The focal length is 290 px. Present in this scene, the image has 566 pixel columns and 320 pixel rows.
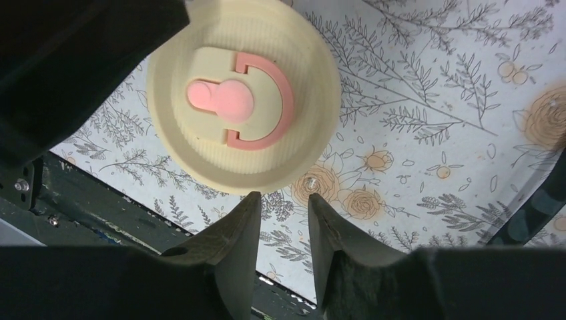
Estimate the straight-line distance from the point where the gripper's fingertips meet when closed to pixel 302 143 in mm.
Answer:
36

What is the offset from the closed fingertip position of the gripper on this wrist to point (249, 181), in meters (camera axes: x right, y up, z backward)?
(-0.022, 0.007, -0.032)

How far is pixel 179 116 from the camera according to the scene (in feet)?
0.588

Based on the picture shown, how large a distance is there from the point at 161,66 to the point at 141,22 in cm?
6.5

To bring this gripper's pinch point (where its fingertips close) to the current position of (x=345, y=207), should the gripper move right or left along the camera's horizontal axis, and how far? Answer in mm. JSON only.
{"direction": "right", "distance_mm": 50}

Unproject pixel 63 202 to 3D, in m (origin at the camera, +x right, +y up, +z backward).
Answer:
(-0.244, -0.043, -0.314)

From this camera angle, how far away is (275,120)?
0.536 feet

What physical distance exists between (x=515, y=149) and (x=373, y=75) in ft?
0.358

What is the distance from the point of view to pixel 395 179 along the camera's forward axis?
0.728 ft

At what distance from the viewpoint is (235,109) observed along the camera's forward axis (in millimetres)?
165

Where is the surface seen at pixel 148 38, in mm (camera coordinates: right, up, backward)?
(-54, 49, -113)

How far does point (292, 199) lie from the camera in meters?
0.248

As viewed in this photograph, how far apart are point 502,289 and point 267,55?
0.487ft

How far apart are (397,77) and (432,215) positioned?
0.109 metres

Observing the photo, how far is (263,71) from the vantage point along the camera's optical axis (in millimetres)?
157

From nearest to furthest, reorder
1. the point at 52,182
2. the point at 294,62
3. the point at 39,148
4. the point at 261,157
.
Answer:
the point at 39,148 → the point at 294,62 → the point at 261,157 → the point at 52,182

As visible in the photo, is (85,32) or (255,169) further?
(255,169)

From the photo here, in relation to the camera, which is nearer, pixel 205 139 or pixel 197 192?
pixel 205 139

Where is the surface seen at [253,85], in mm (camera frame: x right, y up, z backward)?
(-18, 43, -160)

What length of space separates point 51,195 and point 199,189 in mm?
186

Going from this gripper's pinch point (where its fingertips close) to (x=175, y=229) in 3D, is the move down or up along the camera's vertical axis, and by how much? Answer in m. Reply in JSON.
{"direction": "down", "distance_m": 0.048}

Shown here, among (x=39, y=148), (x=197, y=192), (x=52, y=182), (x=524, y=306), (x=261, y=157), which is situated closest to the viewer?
(x=524, y=306)

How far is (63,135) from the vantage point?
0.320ft

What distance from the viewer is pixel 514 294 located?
0.030m

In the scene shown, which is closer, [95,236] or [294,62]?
[294,62]

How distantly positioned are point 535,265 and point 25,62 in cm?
12.4

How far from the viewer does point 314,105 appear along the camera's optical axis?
0.159 metres
